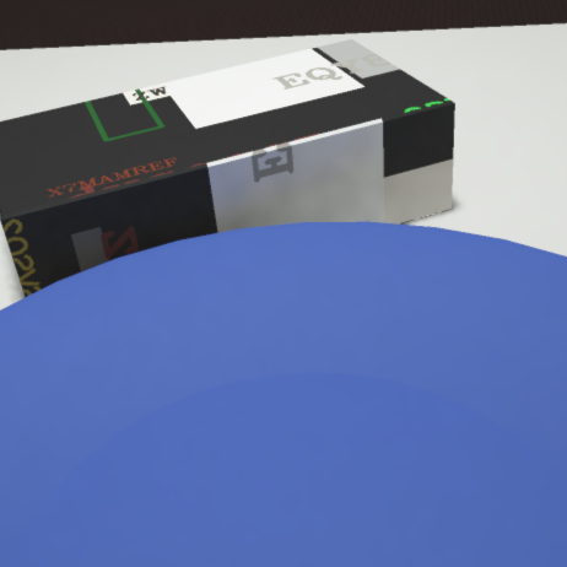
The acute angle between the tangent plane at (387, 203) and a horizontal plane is 90°.
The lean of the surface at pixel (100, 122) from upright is 90°.
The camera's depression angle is 35°.
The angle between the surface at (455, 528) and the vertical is 90°.
